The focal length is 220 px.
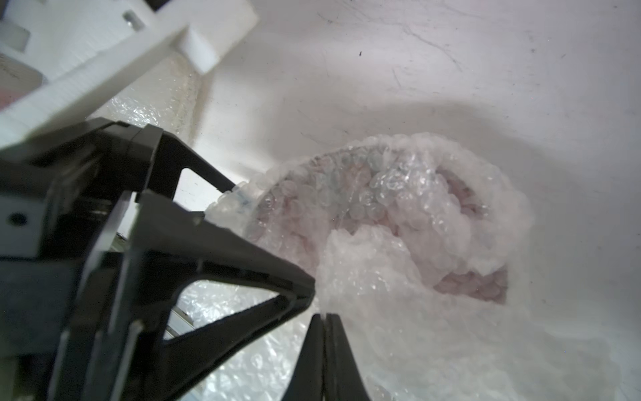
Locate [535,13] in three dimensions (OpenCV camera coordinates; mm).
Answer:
(133, -108, 139)

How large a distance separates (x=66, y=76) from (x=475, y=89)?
8.07 inches

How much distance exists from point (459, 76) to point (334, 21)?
0.106 m

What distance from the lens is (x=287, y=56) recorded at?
0.202 metres

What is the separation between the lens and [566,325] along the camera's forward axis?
0.450 feet

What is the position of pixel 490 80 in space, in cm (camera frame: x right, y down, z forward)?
(11.2, -7.3, 14.8)

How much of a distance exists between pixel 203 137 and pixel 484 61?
0.256 meters

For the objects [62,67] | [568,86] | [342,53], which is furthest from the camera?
[342,53]

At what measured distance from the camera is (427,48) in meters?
0.161

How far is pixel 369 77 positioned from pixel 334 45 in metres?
0.041

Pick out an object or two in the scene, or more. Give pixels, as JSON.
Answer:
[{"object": "reddish plate", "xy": [479, 284]}]

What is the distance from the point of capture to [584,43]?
0.131 m

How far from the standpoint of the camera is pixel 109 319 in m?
0.062

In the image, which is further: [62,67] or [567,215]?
[567,215]

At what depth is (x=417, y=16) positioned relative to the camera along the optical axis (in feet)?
0.536

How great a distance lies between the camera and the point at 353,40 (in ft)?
0.589

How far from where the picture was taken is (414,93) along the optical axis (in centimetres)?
16.4

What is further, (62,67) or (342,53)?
(342,53)
